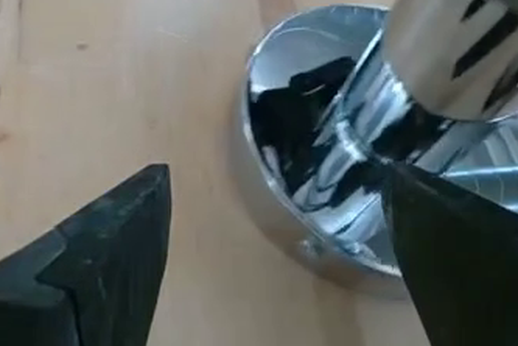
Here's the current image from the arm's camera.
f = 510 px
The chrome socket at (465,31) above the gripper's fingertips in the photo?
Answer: yes
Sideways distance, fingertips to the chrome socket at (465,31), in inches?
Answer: 1.5 right
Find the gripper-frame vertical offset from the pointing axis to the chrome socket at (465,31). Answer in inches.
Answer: 1.4 up
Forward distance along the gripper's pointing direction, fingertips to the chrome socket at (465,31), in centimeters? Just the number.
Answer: 0.5
